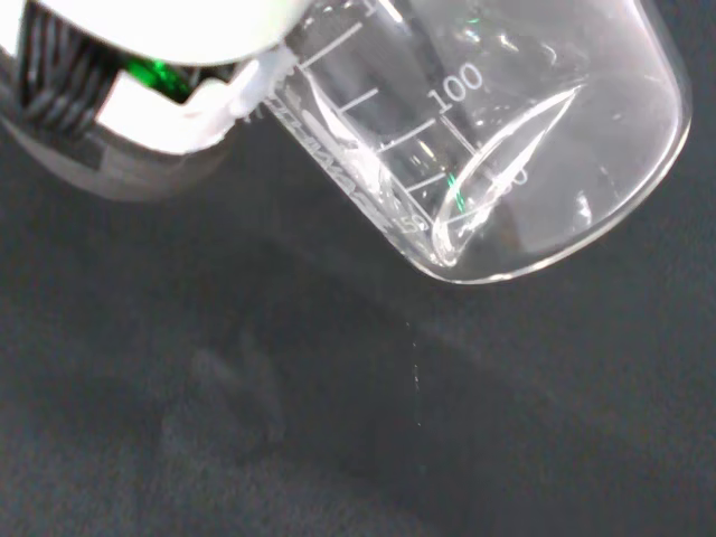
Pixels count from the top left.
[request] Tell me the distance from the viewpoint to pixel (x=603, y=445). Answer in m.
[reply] 0.259 metres
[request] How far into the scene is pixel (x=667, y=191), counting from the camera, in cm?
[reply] 28.3 centimetres
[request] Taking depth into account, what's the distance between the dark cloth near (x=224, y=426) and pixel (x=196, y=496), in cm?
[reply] 2.4 centimetres
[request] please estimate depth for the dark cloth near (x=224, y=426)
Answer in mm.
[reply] 235 millimetres
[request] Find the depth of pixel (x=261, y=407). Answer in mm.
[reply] 238 millimetres
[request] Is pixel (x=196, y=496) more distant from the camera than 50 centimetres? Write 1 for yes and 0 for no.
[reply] 0
